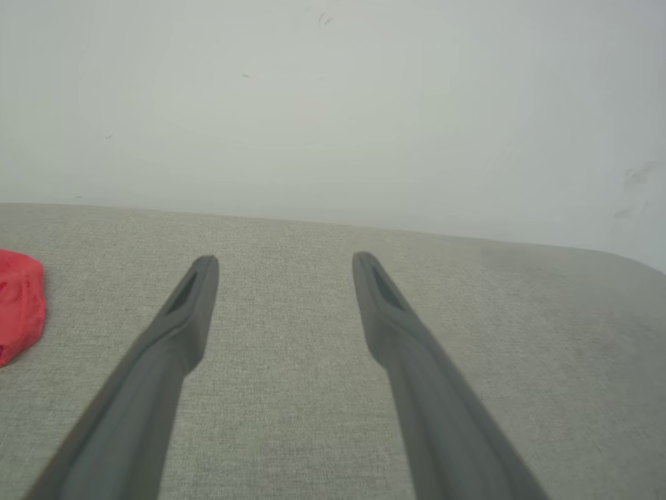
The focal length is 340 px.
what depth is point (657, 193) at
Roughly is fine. Estimated at 79 centimeters.
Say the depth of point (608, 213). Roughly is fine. Maybe 79 centimeters.
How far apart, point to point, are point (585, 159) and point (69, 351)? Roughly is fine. The distance is about 87 centimeters.
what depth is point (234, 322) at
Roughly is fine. Approximately 27 centimeters.
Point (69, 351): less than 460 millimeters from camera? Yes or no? yes
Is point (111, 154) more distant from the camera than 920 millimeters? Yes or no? no
